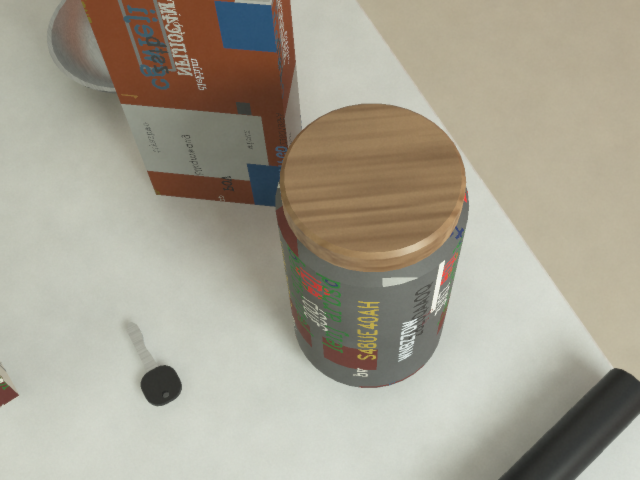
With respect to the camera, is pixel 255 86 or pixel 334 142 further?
pixel 255 86

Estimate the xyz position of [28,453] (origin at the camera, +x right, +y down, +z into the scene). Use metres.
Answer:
(-0.153, 0.112, 0.442)

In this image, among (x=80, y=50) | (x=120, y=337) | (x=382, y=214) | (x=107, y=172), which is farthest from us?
(x=80, y=50)

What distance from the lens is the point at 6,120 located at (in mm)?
550

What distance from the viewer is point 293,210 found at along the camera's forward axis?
1.101ft

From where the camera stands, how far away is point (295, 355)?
464 mm

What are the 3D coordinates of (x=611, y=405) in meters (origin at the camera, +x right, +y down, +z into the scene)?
(0.145, 0.082, 0.418)

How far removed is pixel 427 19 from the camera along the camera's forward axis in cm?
167.3

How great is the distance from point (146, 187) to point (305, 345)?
156 millimetres

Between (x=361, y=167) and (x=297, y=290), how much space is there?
70 millimetres

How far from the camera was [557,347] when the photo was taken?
1.511 feet

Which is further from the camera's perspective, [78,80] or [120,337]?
[78,80]

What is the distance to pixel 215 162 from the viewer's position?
1.562ft

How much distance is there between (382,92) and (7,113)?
24.7 centimetres

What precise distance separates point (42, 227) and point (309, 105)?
7.24 inches

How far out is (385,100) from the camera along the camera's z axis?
21.54 inches

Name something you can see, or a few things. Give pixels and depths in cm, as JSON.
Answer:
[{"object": "key", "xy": [155, 373], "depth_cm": 45.8}]

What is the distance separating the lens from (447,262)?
1.152 feet
